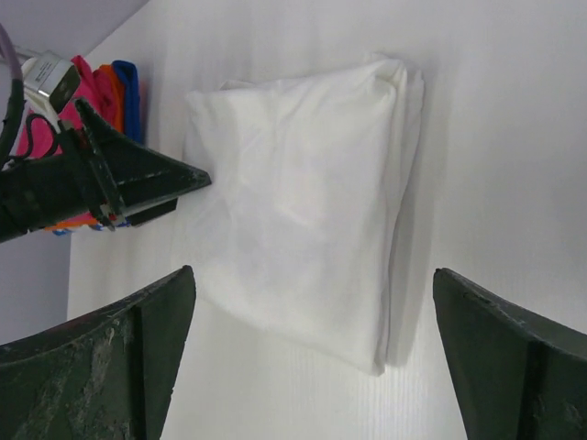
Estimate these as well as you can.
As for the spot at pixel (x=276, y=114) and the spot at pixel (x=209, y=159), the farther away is the spot at pixel (x=209, y=159).
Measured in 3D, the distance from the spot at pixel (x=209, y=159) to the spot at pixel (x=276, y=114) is 95 millimetres.
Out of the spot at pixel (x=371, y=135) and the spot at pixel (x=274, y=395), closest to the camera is the spot at pixel (x=371, y=135).
